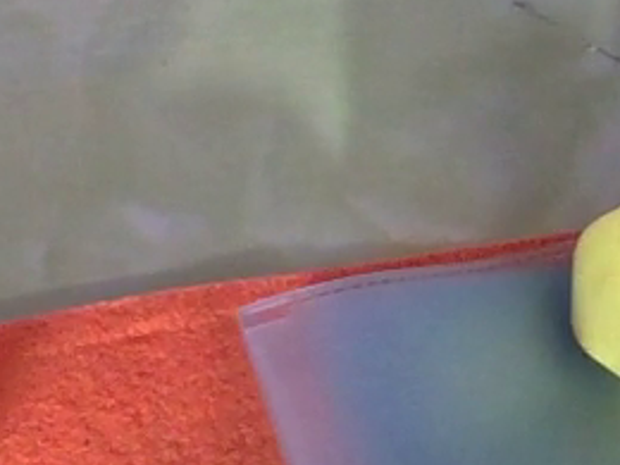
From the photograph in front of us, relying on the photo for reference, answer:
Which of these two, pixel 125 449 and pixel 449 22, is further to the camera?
pixel 449 22

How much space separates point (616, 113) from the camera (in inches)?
5.57

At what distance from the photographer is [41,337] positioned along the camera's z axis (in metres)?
0.10

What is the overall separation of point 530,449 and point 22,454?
2.38 inches

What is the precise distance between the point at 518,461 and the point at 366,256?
3.1 cm

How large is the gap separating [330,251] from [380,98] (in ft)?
0.07

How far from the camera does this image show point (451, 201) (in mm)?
128

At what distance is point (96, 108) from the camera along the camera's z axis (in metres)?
0.12

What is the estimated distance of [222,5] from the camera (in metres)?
0.12

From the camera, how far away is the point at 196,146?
0.12 meters

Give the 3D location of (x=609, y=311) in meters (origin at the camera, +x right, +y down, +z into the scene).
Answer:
(0.034, 0.009, 0.112)

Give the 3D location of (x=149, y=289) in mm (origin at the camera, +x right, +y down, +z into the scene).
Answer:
(-19, 7, 111)

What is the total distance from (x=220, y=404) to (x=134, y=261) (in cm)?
2.0

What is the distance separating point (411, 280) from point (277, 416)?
25 millimetres

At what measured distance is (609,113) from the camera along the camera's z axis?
14.1cm

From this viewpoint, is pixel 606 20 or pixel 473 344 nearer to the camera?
pixel 473 344

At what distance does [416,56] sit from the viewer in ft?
0.44

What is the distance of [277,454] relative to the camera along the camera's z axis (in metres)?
0.11

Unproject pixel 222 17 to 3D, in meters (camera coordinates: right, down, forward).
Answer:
(-0.012, -0.028, 0.125)

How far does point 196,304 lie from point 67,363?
0.056ft
